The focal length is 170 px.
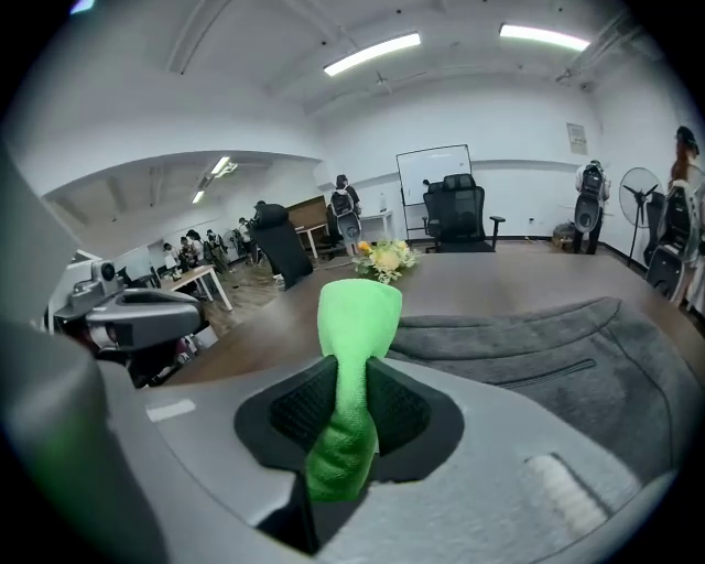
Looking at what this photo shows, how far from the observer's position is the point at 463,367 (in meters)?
0.140

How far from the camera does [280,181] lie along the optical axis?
3960mm

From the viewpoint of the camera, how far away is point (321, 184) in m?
3.345

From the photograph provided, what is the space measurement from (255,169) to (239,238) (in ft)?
7.584

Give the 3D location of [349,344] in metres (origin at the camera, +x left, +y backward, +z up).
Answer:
(0.001, -0.102, -0.045)

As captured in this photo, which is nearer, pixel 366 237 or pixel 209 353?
pixel 209 353

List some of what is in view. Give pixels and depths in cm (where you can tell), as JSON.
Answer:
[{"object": "backpack", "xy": [551, 342]}, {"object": "cloth", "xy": [355, 332], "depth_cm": 10.5}]

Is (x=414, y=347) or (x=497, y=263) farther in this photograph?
(x=497, y=263)

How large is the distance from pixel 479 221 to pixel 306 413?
194.7 cm

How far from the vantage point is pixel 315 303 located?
1.403ft

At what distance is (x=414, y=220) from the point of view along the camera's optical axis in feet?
9.739

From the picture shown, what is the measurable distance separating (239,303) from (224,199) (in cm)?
520.7

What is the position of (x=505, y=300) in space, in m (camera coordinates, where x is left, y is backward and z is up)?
(-0.309, -0.264, -0.052)

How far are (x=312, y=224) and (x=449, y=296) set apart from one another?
423.1 cm

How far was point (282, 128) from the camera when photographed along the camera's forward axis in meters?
2.125

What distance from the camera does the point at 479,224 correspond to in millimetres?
1390

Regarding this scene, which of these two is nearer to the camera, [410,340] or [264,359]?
[410,340]

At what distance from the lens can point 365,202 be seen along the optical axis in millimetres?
3375
